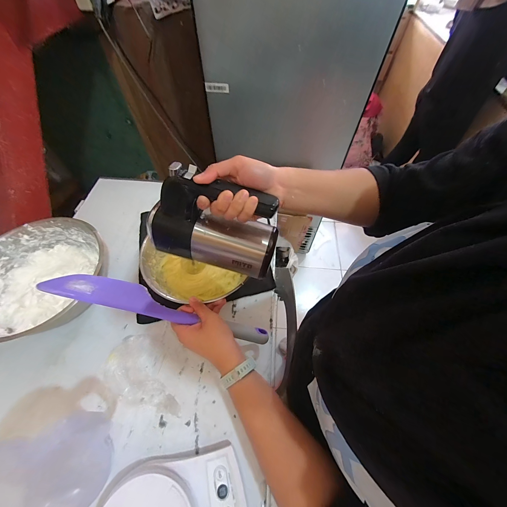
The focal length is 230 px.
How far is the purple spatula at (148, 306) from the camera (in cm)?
35.3
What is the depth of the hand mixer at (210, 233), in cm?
34.4
